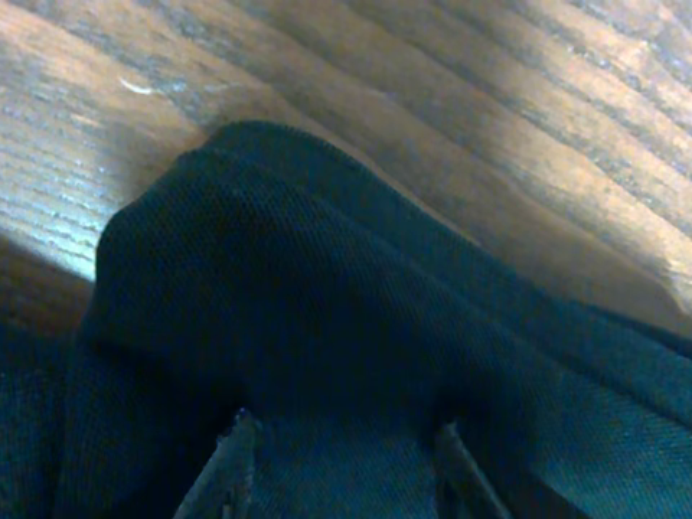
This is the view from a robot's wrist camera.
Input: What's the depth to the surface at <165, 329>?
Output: about 103mm
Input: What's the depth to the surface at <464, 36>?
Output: about 115mm
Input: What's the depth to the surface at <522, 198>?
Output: about 126mm
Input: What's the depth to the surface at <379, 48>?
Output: about 111mm
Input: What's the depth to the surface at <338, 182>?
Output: about 108mm
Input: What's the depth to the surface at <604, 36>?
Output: about 124mm
